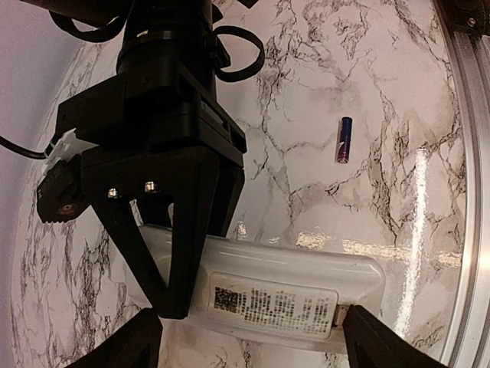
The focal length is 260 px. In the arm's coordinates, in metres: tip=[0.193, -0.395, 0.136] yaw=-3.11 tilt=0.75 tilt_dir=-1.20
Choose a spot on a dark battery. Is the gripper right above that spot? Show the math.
Dark battery: at (346, 128)
Spot straight below the gripper: (260, 318)
Gap right in the image ≈ 0.055 m
Gap up in the image ≈ 0.138 m
Image right, in the arm's axes = (cos(yaw), sin(yaw)) = (cos(-3.11), sin(-3.11)) = (-1.000, -0.032)
Image up, in the arm's axes = (-sin(yaw), cos(yaw)) = (0.032, -1.000)
Move = gap right × image right + gap up × image up = 0.055 × (-1.000, -0.032) + 0.138 × (0.032, -1.000) = (-0.051, -0.140) m
Goal = tip + move = (0.193, -0.395) + (-0.051, -0.140) = (0.142, -0.535) m
Length of the move = √((-0.051)² + (-0.140)²) = 0.149 m
Lined up (within 0.02 m)? 0.149 ≥ 0.02, so no
